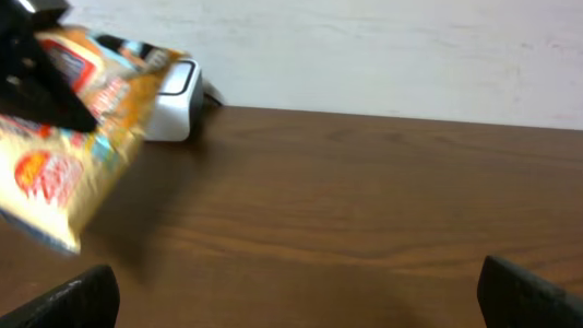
What depth would a depth sensor at the camera report for the spot at (21, 157) in centimetres? Digits only.
23.3

Which is nearer to us in this shot, the spot at (444, 50) or the spot at (418, 236)?
spot at (418, 236)

What's the camera depth reading for the spot at (62, 157) in centimetres? Digits only.
24.0

Depth reading at the spot at (62, 182) in centimetres? Digits only.
23.4

In this picture, how far from the camera is the spot at (445, 260) in centimetres? Digits only.
32.5

So how far away from us is the spot at (451, 278) in this picture in centimetres? Digits only.
30.8

How long would a straight line from the spot at (444, 50) to the spot at (451, 278) be in centimetres? Digits only.
38.2

